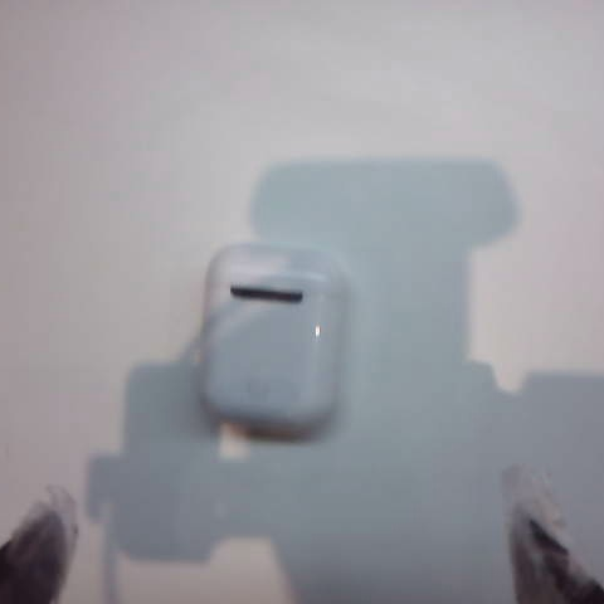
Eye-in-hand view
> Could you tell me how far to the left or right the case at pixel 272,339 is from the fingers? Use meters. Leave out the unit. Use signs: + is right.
-0.012
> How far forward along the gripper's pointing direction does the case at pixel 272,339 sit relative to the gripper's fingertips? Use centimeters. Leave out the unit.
7.8
